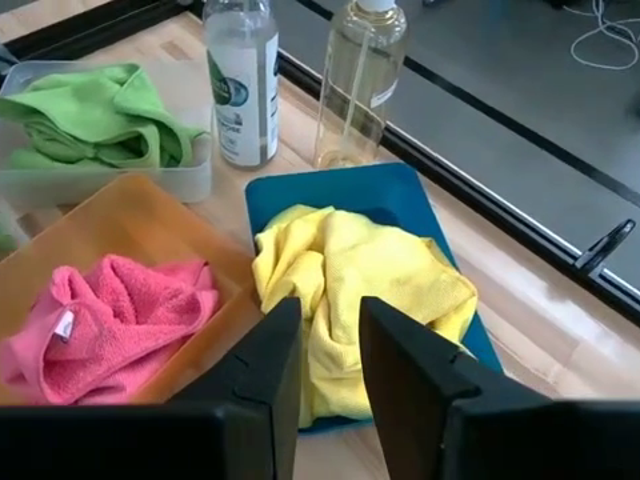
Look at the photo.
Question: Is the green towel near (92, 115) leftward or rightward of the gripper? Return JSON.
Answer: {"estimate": "left"}

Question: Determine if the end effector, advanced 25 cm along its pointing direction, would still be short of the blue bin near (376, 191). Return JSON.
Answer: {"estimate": true}

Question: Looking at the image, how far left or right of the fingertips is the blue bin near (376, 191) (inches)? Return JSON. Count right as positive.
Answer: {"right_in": 3.3}

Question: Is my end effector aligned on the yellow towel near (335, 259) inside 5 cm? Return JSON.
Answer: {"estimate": false}

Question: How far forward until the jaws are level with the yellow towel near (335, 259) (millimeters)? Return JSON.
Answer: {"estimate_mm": 260}

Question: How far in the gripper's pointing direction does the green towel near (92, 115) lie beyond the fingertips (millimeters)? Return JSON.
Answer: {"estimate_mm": 379}

